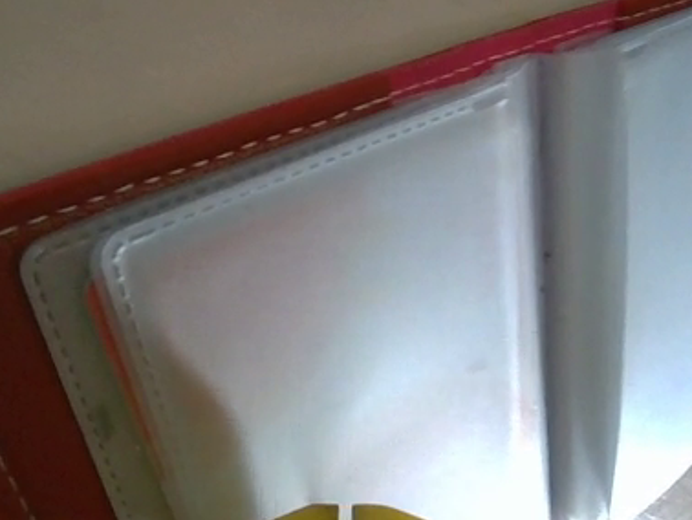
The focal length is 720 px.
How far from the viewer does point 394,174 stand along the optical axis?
0.278ft

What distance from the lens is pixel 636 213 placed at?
0.364 feet

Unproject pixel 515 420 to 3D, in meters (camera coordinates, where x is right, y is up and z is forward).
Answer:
(0.027, -0.026, 0.115)

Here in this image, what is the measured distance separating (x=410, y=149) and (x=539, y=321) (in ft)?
0.13

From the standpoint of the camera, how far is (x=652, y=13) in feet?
0.36

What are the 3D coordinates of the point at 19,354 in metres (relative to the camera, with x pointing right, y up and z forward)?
(-0.033, -0.010, 0.072)

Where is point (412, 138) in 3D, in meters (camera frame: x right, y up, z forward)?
(0.008, 0.014, 0.085)

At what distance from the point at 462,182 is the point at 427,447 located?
4.0 centimetres

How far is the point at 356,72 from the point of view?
0.09 metres

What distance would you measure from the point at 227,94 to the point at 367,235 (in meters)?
0.02

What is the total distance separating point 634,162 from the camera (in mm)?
107

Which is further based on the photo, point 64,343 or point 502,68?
point 502,68

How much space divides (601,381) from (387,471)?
0.04 m

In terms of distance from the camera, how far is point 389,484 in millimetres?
103

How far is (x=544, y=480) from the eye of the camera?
0.13 meters

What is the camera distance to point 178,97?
77 millimetres

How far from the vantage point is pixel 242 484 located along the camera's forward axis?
88mm

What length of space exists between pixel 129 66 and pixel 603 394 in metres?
0.09

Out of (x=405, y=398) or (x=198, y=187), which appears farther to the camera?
(x=405, y=398)

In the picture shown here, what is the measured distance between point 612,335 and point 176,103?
0.08m
